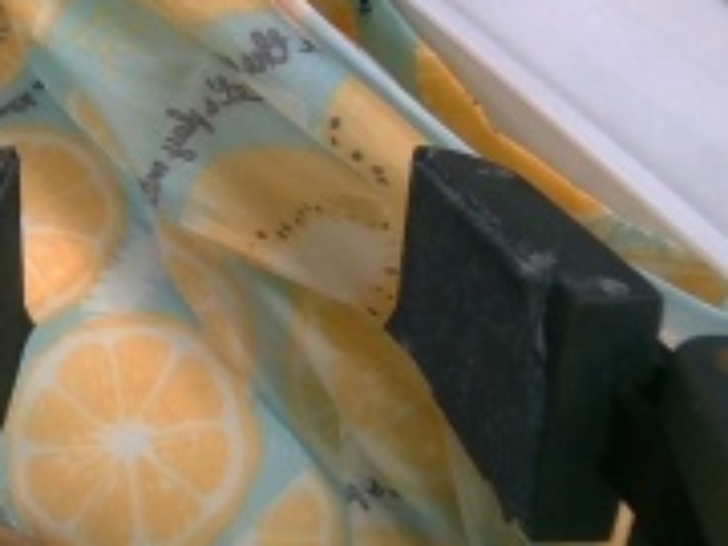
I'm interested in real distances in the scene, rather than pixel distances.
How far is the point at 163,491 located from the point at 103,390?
24 mm

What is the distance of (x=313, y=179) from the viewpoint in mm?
134

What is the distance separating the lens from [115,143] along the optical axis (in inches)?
5.71

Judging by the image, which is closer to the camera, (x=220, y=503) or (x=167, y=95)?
(x=167, y=95)

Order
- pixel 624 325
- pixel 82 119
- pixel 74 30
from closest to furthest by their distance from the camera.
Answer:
1. pixel 624 325
2. pixel 74 30
3. pixel 82 119

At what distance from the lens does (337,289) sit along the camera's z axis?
0.145m

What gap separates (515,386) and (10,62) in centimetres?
17.3

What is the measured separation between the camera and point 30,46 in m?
0.157

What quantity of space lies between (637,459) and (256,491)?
101 millimetres

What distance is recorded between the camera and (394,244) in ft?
0.458

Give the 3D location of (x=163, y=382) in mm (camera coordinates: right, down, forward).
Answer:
(-40, 22, 175)

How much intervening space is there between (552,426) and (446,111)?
3.47 inches

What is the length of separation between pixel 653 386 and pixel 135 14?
92 millimetres

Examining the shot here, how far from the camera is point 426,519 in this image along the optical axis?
14.9cm

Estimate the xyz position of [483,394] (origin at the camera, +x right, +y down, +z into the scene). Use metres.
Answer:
(0.011, 0.011, 0.089)

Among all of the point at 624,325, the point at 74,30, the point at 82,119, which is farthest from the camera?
the point at 82,119

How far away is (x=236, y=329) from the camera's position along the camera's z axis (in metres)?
0.173

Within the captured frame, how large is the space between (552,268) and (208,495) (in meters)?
0.108

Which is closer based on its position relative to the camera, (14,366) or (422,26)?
(14,366)

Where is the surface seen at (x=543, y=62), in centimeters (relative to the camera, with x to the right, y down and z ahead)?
(3.8, -4.7, 20.3)

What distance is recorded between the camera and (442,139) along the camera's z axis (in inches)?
4.27

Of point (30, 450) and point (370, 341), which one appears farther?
point (30, 450)

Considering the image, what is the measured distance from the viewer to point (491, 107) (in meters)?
0.158
